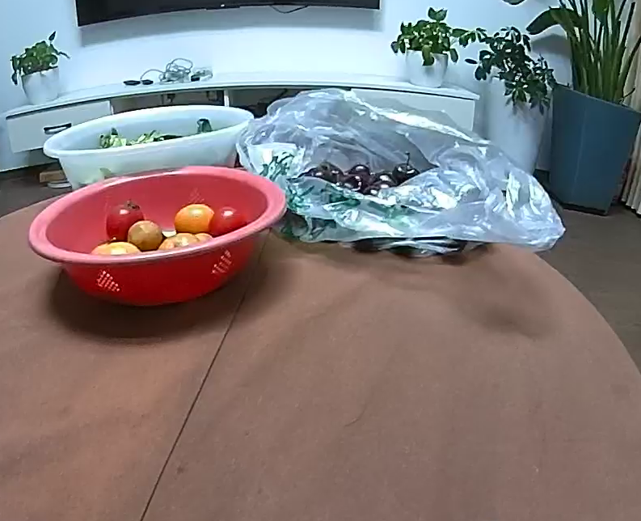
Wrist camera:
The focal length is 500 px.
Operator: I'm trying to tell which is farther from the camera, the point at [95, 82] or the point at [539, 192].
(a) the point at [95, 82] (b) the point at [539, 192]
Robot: a
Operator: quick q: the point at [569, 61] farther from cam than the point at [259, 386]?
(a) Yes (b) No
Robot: a
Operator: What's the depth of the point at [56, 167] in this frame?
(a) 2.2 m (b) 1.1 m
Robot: a
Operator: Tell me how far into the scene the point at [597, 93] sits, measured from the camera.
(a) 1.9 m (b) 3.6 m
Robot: a
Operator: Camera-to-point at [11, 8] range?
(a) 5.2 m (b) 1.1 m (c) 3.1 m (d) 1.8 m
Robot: d
